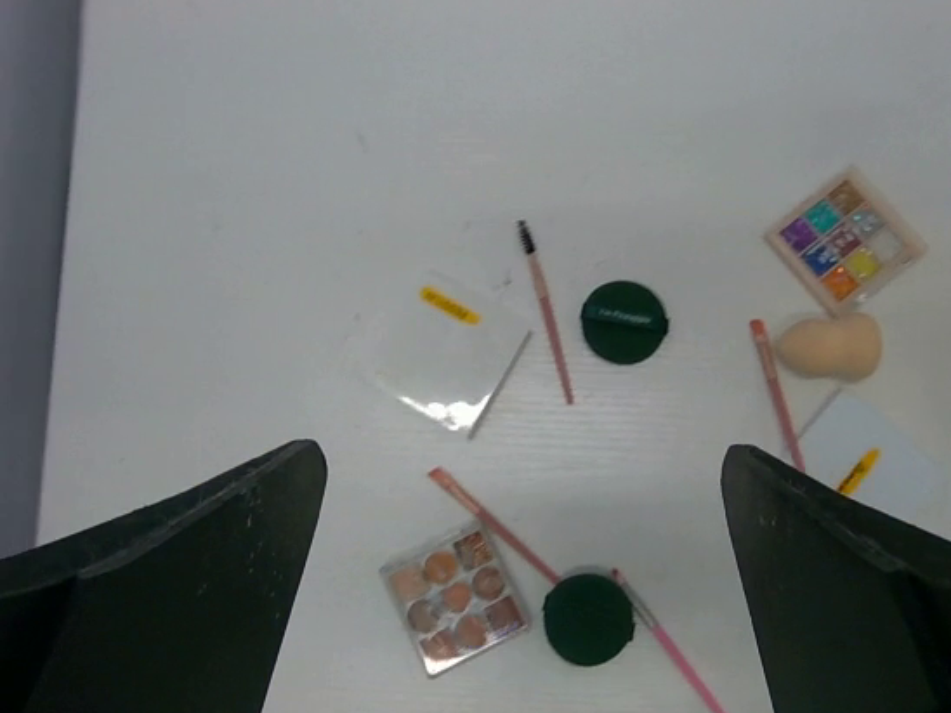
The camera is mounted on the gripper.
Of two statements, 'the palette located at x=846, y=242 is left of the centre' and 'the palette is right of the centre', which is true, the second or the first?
the second

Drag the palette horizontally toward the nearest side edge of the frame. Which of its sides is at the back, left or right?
left

